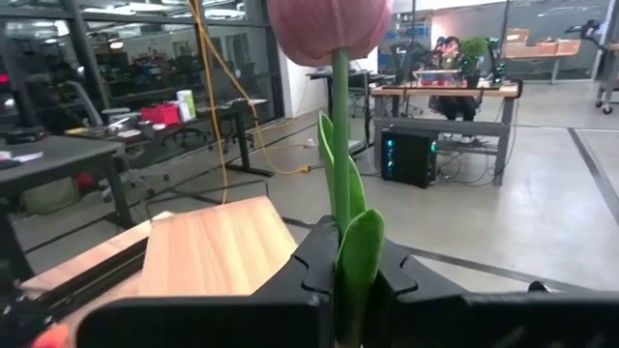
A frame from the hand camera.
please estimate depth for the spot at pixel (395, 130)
Roughly 2920 mm from the viewpoint.
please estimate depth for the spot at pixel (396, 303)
Roughly 58 mm from the viewpoint.
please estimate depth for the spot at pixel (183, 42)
Roughly 4063 mm from the viewpoint.
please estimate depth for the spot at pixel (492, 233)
Roughly 2139 mm from the viewpoint.
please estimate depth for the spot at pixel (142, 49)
Roughly 3683 mm from the viewpoint.
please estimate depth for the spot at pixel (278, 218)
Roughly 499 mm from the viewpoint.
